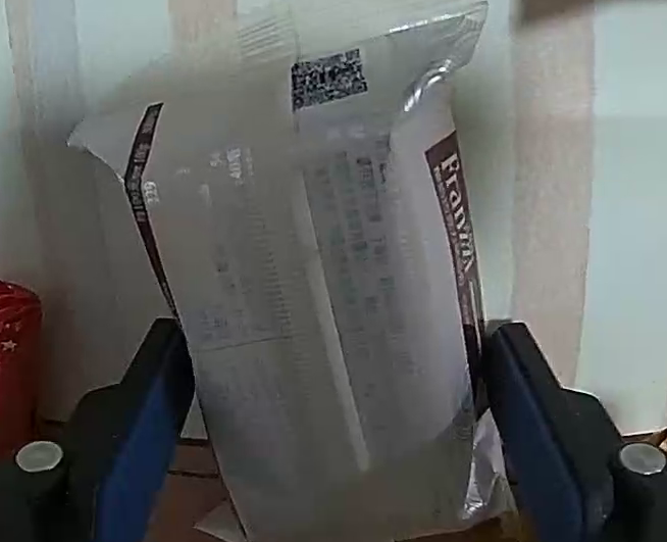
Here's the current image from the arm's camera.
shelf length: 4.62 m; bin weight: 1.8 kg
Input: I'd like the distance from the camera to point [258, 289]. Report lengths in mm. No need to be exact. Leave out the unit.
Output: 93
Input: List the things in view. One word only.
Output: Package
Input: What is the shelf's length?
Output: The shelf is 4.62 m long.
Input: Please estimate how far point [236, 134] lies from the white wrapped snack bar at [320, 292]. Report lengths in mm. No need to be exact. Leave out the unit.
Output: 26
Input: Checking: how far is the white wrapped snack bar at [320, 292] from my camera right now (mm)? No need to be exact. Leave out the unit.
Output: 92
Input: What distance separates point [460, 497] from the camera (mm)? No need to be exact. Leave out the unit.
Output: 107
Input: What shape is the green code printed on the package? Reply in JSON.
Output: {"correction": "the printed code is black and white, not green", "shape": "rectangular"}
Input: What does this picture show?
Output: A gripper with two dark, blue-padded fingers is around a white plastic-wrapped package, with a pale striped background and a red object at the left edge.
